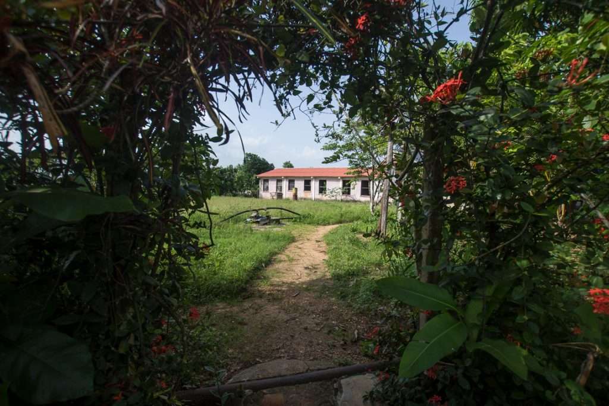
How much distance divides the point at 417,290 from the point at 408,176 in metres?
0.67

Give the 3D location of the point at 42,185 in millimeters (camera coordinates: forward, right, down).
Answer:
(1148, -987, -67)

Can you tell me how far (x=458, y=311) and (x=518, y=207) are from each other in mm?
520

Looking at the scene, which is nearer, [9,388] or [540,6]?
[9,388]

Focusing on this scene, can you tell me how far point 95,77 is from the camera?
857mm

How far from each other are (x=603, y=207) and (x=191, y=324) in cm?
304

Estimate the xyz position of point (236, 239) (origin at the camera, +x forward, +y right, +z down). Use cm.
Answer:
(779, -174, 93)

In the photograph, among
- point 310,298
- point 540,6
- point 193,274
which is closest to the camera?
point 193,274

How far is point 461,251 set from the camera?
1533 millimetres

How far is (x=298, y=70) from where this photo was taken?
161 centimetres

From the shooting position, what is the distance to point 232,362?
265cm

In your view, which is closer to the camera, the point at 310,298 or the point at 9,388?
the point at 9,388

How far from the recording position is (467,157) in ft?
4.65

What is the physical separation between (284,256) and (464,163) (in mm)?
5459

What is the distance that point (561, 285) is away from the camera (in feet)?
4.79

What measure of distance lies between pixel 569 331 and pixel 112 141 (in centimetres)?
208

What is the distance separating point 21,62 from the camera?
0.63 meters

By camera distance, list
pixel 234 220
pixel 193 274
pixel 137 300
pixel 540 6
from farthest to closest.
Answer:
1. pixel 234 220
2. pixel 540 6
3. pixel 193 274
4. pixel 137 300

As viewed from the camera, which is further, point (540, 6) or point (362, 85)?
point (540, 6)

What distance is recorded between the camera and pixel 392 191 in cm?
184

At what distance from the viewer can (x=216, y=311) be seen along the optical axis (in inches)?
146

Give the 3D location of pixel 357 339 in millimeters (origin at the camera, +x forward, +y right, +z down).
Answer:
(3105, 536, 1394)

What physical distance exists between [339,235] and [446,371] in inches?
286
